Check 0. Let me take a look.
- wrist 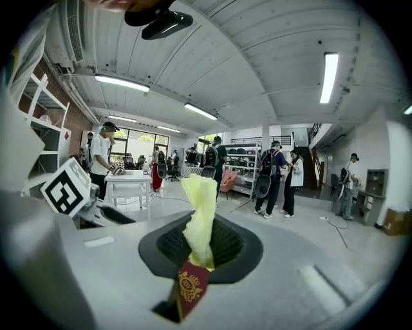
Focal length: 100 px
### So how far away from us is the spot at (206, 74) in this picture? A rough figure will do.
1.6 m

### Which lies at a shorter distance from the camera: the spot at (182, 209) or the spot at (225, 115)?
the spot at (182, 209)

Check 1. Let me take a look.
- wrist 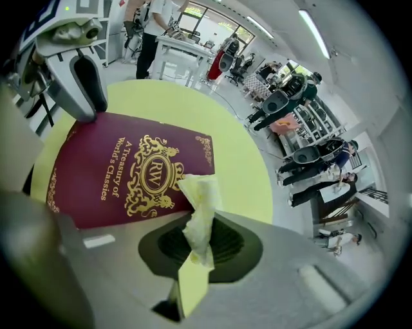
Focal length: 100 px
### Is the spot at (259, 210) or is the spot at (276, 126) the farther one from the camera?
the spot at (276, 126)

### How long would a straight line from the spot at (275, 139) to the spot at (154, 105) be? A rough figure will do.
3.2 m

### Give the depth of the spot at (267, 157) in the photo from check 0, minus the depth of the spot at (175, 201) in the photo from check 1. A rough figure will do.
1.7 m

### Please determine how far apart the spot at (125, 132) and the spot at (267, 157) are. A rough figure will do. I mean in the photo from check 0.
6.0 m

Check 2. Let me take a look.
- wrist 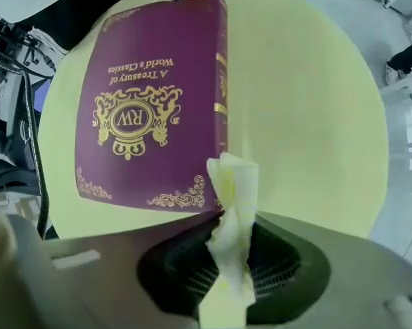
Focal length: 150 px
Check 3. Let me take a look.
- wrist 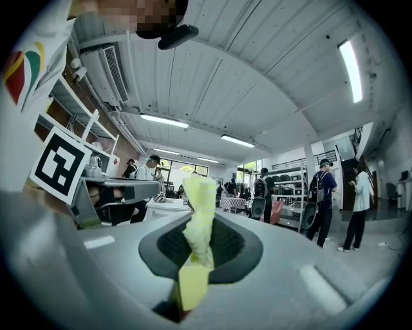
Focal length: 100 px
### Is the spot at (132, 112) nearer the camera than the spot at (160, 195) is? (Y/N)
N

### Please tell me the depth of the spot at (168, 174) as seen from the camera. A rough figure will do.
4.6 m

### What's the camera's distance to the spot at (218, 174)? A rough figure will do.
5.0 m

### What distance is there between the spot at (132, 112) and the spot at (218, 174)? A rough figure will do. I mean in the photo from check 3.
4.5 m

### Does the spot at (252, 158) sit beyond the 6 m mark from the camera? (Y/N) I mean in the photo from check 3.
N

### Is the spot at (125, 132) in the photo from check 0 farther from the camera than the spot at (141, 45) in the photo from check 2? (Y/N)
Y

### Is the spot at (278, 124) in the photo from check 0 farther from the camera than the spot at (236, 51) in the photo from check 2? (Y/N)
Y

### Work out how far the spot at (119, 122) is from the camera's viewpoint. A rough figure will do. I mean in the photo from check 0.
3.6 m

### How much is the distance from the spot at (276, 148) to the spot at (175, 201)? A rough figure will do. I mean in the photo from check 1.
3.0 m

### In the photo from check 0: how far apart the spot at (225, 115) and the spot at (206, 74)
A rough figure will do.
1.9 m

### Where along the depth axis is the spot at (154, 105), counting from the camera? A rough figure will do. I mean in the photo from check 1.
0.2 m

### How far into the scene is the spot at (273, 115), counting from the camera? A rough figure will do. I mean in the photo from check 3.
1.9 m

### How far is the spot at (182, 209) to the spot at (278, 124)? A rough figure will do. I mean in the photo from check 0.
3.9 m

